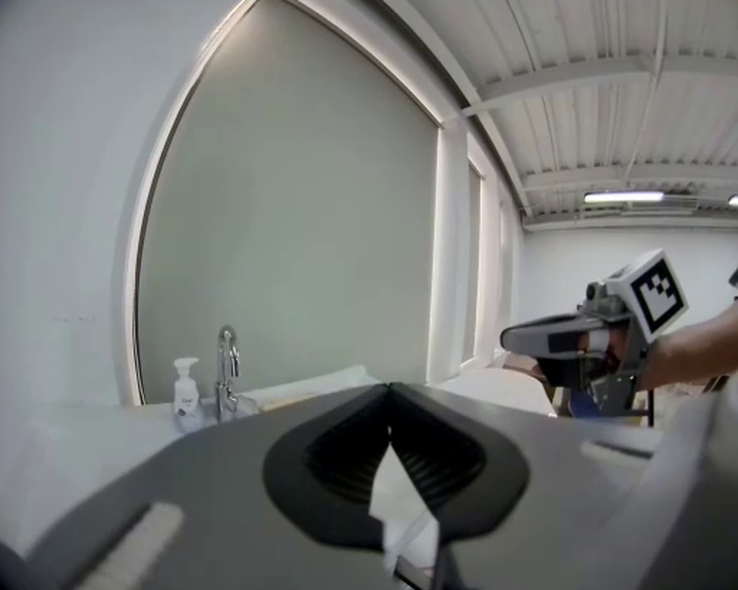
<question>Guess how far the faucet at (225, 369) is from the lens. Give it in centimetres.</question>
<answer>43.6 centimetres from the camera.</answer>
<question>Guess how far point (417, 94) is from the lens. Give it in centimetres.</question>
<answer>120.4 centimetres from the camera.</answer>
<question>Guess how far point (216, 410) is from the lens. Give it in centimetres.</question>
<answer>43.8 centimetres from the camera.</answer>
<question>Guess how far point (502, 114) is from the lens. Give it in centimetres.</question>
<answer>150.2 centimetres from the camera.</answer>
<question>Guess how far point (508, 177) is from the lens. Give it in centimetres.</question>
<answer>242.0 centimetres from the camera.</answer>
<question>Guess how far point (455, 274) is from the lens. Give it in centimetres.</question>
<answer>141.2 centimetres from the camera.</answer>
